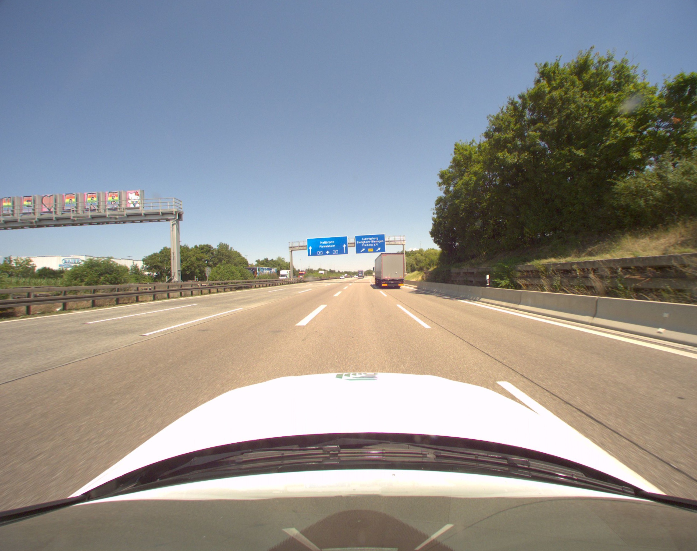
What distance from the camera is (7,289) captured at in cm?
1080

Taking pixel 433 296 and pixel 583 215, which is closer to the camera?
pixel 583 215

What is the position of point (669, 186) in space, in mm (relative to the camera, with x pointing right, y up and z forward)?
(9963, 2739, 8229)

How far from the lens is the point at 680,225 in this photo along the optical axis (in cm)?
789

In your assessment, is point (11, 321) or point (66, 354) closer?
point (66, 354)

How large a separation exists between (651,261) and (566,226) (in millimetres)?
6257

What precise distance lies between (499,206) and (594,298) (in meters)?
11.2

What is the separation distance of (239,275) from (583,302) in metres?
30.6

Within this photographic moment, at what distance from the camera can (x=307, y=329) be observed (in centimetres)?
757

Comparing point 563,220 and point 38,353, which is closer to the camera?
point 38,353

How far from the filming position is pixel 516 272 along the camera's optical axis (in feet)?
42.9

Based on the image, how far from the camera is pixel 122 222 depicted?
22209 mm

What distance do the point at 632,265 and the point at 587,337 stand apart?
3.78m

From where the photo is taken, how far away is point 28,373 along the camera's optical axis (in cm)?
426

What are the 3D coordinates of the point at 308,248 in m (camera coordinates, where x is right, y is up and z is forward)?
(-9.75, 5.52, 57.12)

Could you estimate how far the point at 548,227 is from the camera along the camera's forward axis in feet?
44.4

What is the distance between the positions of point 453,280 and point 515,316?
13418 mm

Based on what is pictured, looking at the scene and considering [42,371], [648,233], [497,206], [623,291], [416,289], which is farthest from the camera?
[416,289]

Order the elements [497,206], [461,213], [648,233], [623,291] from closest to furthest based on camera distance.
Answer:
1. [623,291]
2. [648,233]
3. [497,206]
4. [461,213]

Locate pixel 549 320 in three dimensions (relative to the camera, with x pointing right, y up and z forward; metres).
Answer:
(6.31, -1.47, 8.40)

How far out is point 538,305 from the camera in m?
10.0

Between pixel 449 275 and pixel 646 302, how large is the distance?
16702 mm

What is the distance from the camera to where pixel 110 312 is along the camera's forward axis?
39.9 feet
